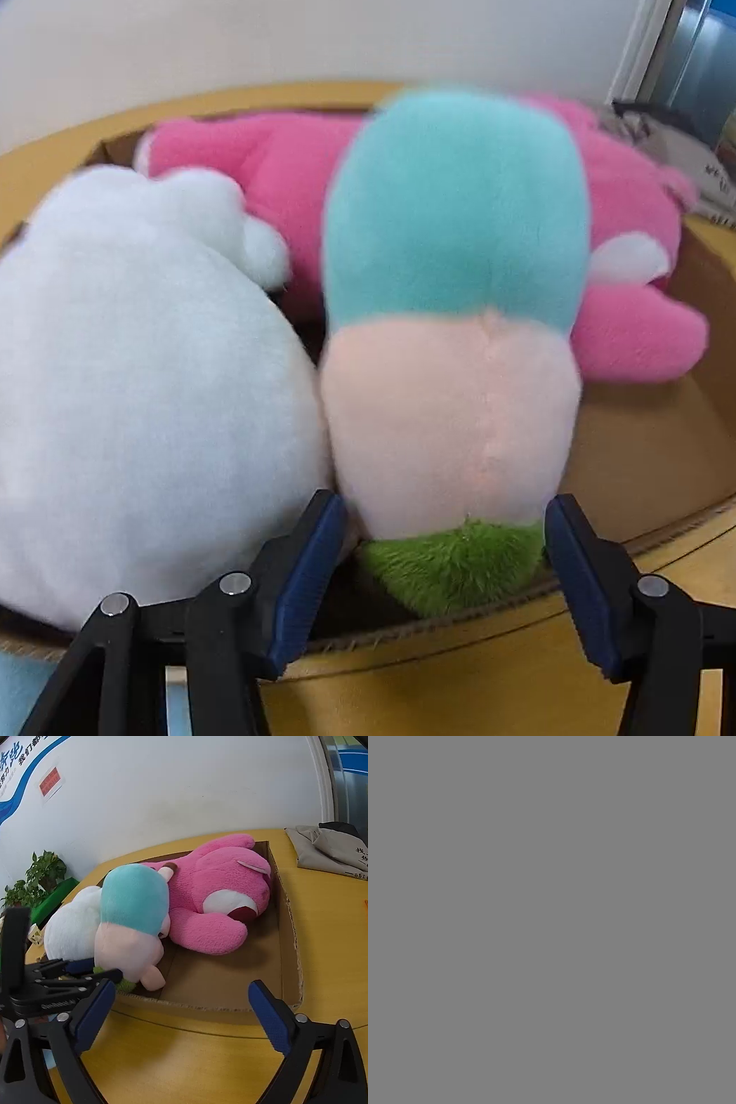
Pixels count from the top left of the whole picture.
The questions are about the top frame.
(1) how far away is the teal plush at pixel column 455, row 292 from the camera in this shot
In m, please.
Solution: 0.140 m
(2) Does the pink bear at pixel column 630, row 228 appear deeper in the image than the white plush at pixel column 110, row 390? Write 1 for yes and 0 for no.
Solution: 1
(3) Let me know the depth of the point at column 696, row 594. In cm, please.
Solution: 17.4 cm
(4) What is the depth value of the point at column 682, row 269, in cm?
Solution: 26.2 cm
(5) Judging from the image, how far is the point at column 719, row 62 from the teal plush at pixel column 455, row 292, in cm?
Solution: 100.2 cm
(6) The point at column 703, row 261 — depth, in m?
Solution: 0.238 m
